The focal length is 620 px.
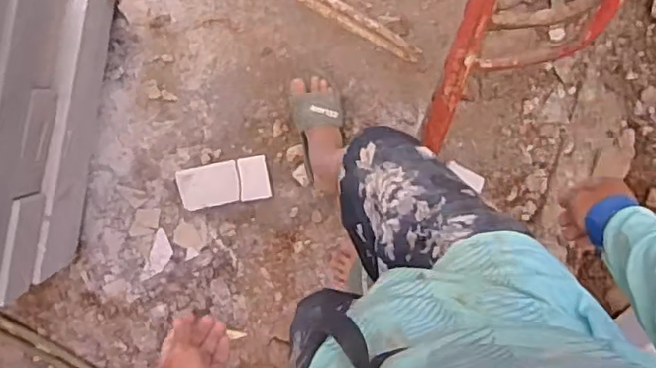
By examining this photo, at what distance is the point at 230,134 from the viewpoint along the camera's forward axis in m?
1.407

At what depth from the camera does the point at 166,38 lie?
1350 mm

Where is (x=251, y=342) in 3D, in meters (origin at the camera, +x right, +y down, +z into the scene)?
(-0.189, 0.392, 1.524)

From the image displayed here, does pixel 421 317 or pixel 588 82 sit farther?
pixel 588 82

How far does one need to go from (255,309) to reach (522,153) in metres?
0.762

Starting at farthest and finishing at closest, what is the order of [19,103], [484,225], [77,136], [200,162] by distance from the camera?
1. [200,162]
2. [77,136]
3. [19,103]
4. [484,225]

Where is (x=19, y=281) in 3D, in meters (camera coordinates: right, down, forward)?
(-0.591, 0.187, 1.183)

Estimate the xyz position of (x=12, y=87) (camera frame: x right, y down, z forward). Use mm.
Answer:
(-521, -160, 1020)

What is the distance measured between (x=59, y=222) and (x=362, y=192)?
77.8cm

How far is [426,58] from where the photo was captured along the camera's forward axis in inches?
54.32

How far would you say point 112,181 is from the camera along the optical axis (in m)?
1.411

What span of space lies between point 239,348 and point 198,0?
83.4 centimetres

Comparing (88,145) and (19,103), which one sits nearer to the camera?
(19,103)

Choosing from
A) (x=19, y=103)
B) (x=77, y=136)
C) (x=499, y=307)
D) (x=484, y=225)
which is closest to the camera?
(x=499, y=307)

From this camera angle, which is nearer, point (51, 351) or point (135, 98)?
point (135, 98)

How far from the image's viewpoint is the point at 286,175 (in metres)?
1.437

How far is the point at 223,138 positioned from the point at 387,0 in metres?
0.478

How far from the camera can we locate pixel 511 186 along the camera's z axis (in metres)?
1.526

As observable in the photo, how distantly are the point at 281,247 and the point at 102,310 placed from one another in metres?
0.470

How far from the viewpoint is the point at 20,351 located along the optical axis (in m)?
1.538

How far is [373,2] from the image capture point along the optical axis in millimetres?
1353

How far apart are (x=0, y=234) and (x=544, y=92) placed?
1224mm

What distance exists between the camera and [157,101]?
4.514 ft
